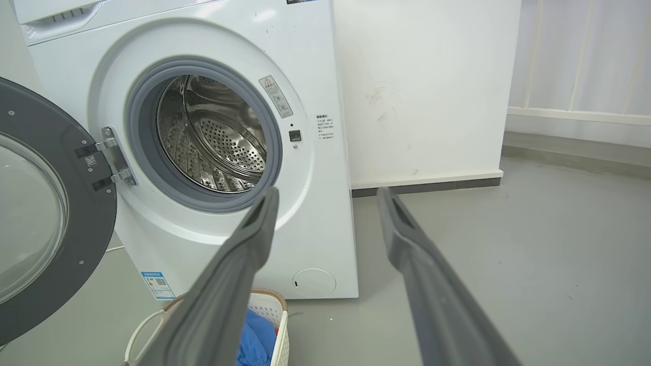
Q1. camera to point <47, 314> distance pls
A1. 44.5 centimetres

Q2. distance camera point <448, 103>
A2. 99.7 centimetres

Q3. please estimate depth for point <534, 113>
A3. 136.0 centimetres

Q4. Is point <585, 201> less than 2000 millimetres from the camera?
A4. Yes

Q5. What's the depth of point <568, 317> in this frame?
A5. 56.2 centimetres

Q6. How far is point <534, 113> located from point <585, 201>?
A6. 63.7 centimetres

